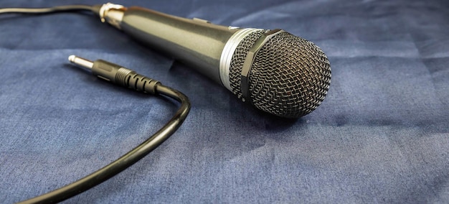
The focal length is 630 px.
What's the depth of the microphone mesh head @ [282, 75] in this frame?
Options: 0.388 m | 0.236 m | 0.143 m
0.388 m

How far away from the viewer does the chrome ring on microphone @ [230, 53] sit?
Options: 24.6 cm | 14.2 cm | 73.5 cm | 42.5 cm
42.5 cm

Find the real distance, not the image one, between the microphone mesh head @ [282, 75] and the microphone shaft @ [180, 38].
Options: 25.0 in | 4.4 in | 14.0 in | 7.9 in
4.4 in

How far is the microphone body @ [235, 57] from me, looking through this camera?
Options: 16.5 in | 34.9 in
16.5 in

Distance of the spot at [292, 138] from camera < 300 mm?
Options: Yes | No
No

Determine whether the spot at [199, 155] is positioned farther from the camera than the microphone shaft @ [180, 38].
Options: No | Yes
No

